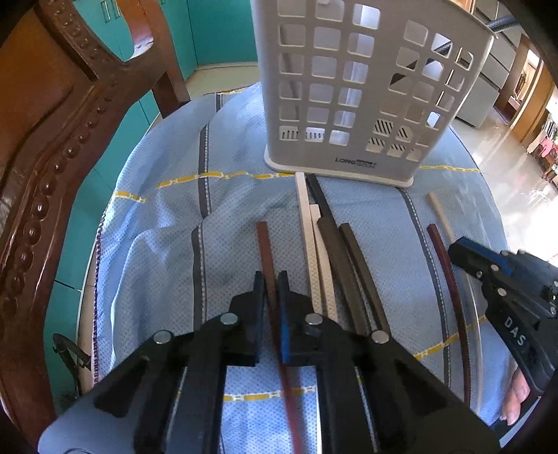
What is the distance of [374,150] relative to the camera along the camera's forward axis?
5.45 inches

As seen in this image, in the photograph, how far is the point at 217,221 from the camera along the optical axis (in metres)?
0.141

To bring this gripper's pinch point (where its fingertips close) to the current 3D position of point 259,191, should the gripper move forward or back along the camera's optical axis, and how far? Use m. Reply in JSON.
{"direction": "forward", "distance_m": 0.026}

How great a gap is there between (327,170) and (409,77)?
0.100 metres

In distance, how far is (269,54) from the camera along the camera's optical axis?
3.46 inches

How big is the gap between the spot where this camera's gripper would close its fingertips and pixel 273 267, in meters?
0.009

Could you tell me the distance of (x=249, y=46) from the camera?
1.039 metres

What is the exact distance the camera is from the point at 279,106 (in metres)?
0.121

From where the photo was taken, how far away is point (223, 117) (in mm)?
192

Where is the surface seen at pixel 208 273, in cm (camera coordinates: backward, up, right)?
(-12.8, -2.9, -3.9)

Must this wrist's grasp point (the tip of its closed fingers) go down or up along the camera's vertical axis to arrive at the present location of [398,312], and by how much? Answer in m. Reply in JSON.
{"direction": "down", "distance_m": 0.023}

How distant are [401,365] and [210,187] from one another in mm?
158

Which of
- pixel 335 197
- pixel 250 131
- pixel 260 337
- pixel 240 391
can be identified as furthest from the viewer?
pixel 250 131

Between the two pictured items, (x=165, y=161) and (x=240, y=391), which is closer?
(x=240, y=391)

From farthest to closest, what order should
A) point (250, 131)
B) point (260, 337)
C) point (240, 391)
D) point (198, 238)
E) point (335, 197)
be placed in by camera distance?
1. point (250, 131)
2. point (335, 197)
3. point (198, 238)
4. point (240, 391)
5. point (260, 337)

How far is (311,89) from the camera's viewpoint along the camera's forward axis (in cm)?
10.5

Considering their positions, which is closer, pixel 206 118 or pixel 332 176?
pixel 332 176

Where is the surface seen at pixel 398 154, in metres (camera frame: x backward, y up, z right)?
(-0.136, 0.054, 0.097)

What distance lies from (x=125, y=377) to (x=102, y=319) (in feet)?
0.289

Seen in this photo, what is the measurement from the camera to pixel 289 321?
0.272 ft

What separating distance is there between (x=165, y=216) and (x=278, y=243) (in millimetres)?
85

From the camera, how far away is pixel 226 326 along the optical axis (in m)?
0.075

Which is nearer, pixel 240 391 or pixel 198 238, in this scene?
pixel 240 391

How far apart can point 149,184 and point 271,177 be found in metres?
0.103

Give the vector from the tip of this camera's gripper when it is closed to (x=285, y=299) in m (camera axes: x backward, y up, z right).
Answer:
(0.034, 0.000, 0.007)

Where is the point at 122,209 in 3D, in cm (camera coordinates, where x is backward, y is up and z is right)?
(-13.5, 1.3, -11.3)

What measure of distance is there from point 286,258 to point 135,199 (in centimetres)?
12.7
